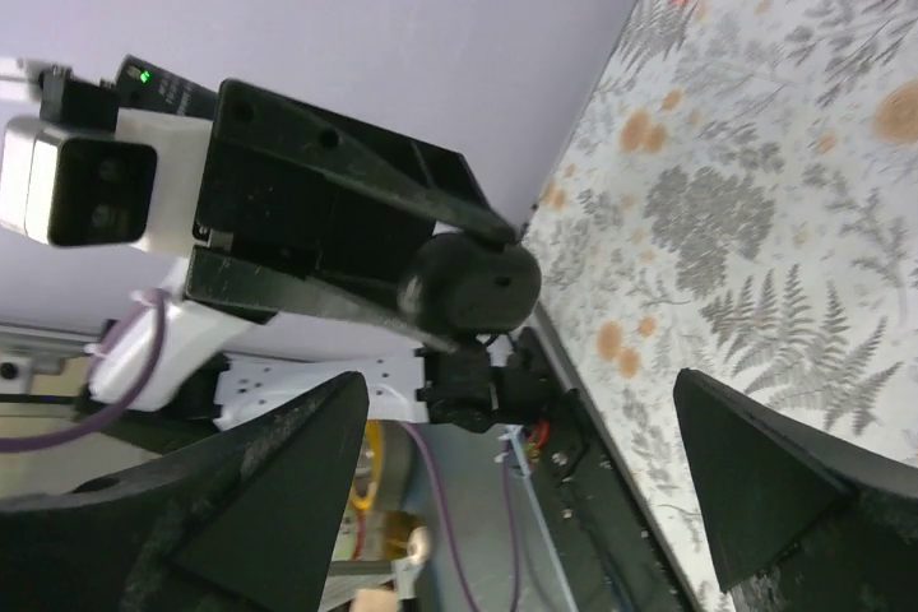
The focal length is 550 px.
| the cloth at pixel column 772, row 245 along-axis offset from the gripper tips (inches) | 8.3 |
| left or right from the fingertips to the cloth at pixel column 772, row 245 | right |
